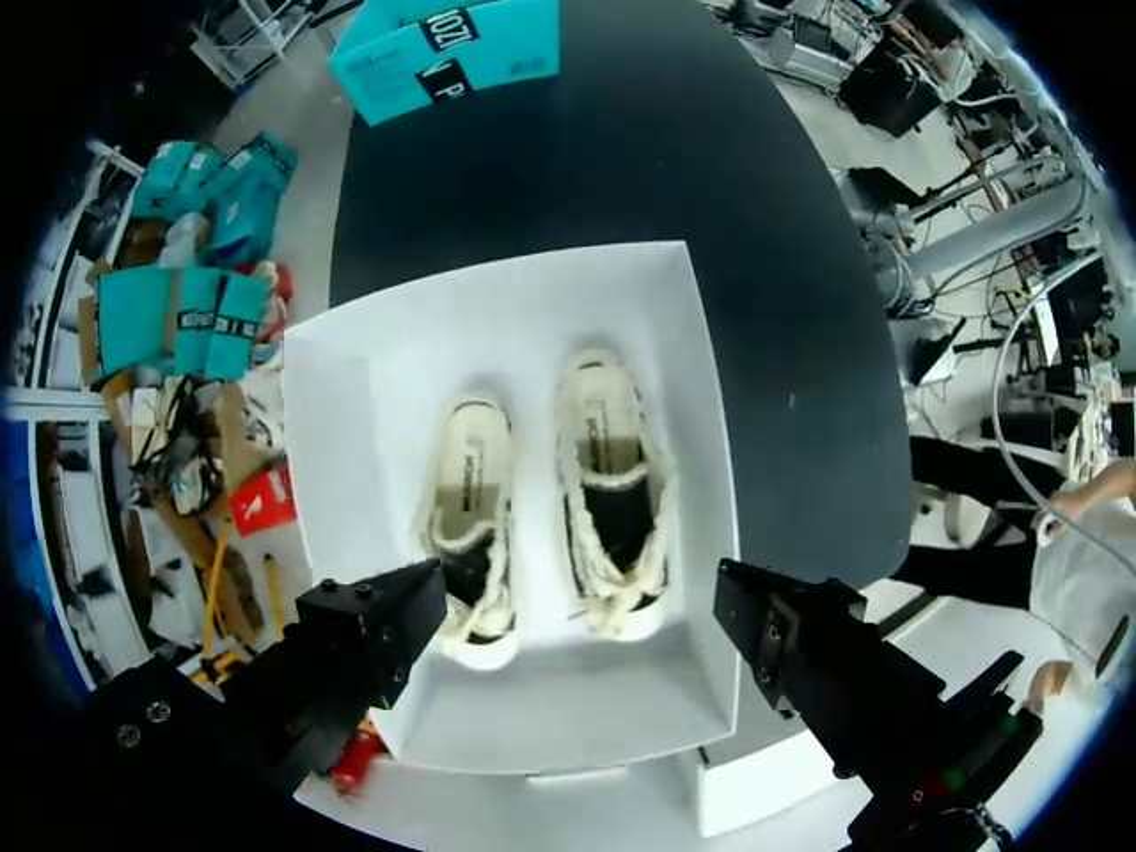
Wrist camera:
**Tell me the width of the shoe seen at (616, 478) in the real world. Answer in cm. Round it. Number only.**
8

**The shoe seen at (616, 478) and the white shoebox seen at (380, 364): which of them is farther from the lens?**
white shoebox

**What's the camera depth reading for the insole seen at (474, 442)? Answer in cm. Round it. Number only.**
33

